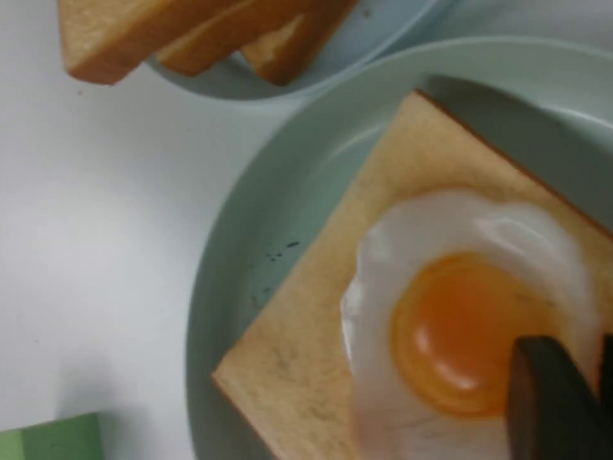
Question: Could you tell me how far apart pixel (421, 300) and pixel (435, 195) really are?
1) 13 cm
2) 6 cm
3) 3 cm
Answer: 3) 3 cm

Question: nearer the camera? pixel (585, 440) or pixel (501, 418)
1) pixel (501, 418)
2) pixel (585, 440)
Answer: 2) pixel (585, 440)

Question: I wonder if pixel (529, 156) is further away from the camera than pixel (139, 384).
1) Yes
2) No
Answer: 2) No

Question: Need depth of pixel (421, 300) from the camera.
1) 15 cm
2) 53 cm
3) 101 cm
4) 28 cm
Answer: 1) 15 cm

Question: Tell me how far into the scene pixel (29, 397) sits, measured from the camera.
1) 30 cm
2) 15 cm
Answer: 1) 30 cm

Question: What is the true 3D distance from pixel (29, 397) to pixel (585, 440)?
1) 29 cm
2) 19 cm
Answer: 1) 29 cm

